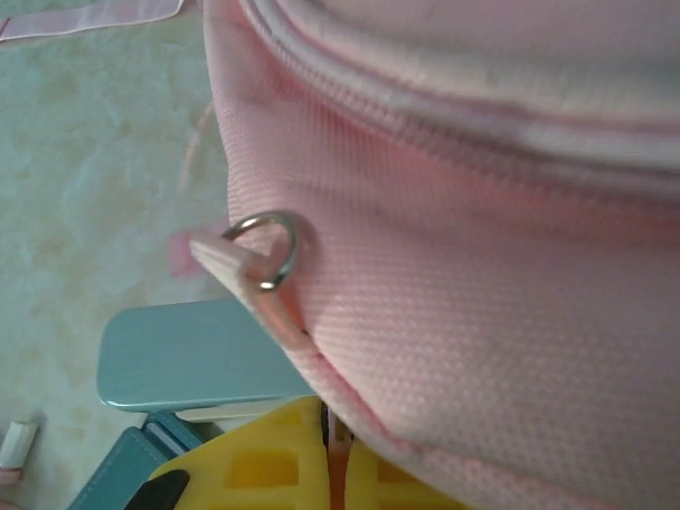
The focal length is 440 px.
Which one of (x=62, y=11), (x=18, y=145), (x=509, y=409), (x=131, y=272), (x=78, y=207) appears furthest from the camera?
(x=62, y=11)

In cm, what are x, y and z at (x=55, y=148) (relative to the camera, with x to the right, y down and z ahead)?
(-18.7, -7.0, 28.5)

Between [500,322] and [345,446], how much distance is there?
0.032 metres

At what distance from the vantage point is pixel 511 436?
60 mm

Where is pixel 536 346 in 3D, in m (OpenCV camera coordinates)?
(0.030, 0.014, 0.067)

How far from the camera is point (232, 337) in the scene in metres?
0.139

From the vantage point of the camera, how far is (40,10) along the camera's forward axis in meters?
0.349

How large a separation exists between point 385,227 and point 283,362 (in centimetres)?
6.6

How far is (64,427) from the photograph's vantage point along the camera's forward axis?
210 millimetres

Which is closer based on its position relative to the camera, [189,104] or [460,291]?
[460,291]

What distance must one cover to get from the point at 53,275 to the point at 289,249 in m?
0.224

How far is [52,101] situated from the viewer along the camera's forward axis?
0.304m

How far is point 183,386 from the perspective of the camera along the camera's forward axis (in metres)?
0.135

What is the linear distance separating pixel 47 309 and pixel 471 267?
247 millimetres

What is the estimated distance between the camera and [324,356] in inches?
3.00

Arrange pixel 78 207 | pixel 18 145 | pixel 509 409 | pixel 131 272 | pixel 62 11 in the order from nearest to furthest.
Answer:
pixel 509 409 < pixel 131 272 < pixel 78 207 < pixel 18 145 < pixel 62 11

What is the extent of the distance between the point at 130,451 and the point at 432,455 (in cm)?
16.8

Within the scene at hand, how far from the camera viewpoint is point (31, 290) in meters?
0.247

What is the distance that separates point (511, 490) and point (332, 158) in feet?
0.238

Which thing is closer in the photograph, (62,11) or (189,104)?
(189,104)

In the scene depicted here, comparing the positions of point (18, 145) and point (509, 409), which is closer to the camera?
point (509, 409)

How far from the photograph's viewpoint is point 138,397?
0.445 feet

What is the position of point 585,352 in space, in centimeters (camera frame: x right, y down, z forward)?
(3.7, 1.5, 6.6)
